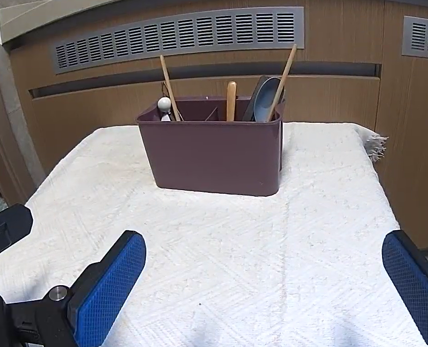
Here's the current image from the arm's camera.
In terms of depth, which comes first from the camera: the spot at (244,246) or the spot at (126,232)?
=> the spot at (126,232)
Based on this photo, what's the distance between the spot at (126,232) and the spot at (244,246)? Don't use digits.
=> twenty centimetres
I'm trying to figure out how much farther back the spot at (277,60) is than the spot at (232,225). Any idea? Don't use digits.
=> sixteen centimetres
Looking at this photo, what's the depth of the spot at (39,251)? Don't use digits.
=> thirty-two centimetres
What distance is the spot at (388,2) from the camera at? Don't use digits.
=> thirty-six centimetres
distance camera the spot at (266,263)
Don't use digits.
=> twenty-seven centimetres
Find the distance between the spot at (277,60) and the spot at (232,225). Don't use digits.
=> thirty-three centimetres
Report the point-to-point distance between the spot at (388,2) and the spot at (266,263). Don't use digits.
=> forty-eight centimetres
